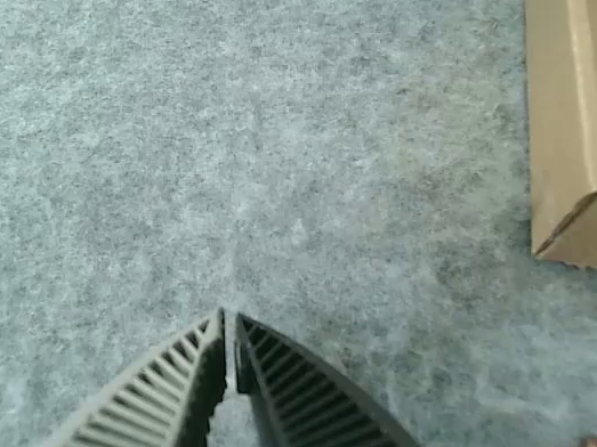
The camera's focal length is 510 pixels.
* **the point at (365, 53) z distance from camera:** 19.4 centimeters.
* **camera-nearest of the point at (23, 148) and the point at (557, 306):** The point at (557, 306).
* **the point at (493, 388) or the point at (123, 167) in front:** The point at (493, 388).
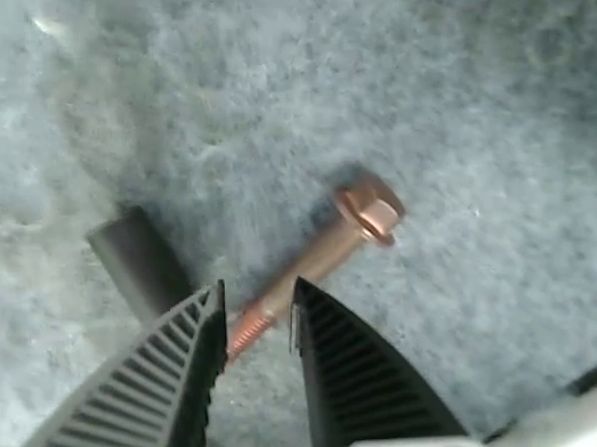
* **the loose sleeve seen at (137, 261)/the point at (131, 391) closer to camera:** The point at (131, 391).
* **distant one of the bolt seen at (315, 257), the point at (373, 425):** The bolt seen at (315, 257).
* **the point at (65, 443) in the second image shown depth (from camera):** 7.9 centimeters.
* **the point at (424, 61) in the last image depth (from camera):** 14.3 centimeters.
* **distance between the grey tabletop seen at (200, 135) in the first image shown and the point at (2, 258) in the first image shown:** 7.8 centimeters.
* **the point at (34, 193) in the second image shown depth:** 16.8 centimeters.
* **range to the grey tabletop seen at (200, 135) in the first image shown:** 18.3 centimeters.
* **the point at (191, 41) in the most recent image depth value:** 15.2 centimeters.
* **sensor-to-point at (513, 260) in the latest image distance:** 14.5 centimeters.
